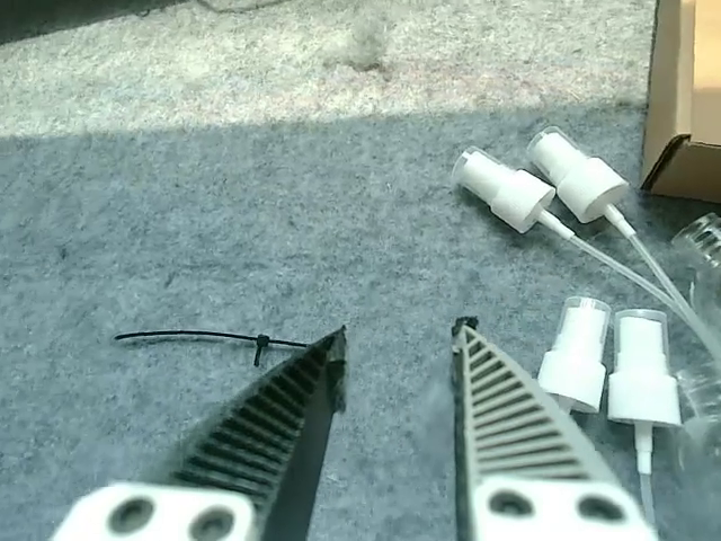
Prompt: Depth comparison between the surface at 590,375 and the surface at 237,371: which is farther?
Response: The surface at 237,371 is more distant.

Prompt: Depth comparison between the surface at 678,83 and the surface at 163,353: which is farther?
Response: The surface at 163,353 is more distant.

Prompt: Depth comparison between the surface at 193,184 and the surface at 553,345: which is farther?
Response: The surface at 193,184 is more distant.

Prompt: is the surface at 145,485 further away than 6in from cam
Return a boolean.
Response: false

